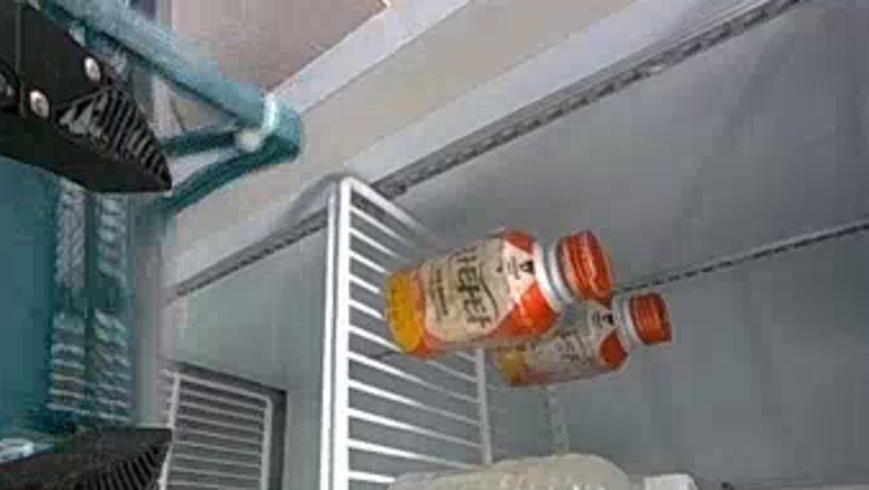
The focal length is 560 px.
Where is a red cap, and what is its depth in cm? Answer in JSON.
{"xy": [588, 262], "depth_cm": 29.5}
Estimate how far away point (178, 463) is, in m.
0.750
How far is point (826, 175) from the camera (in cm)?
38.2
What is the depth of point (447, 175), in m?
0.383
